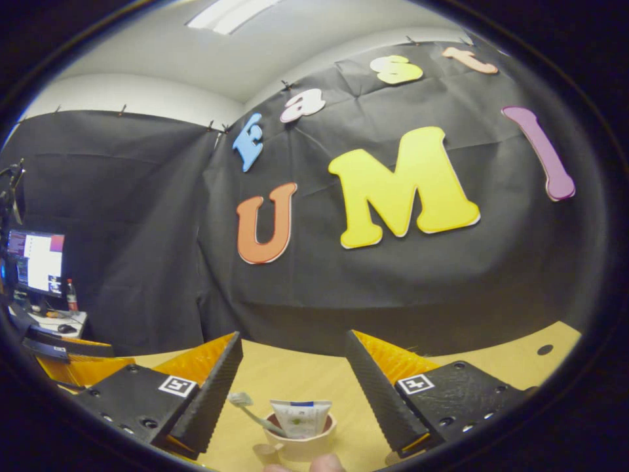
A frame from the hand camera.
- Estimate the camera's range to the point at [420, 336]. (Unit: inches)
= 15.0
- Estimate the camera's range to the point at [175, 108]. (Unit: inches)
= 52.0
- Estimate the camera's range to the point at [383, 314]. (Unit: inches)
= 17.5
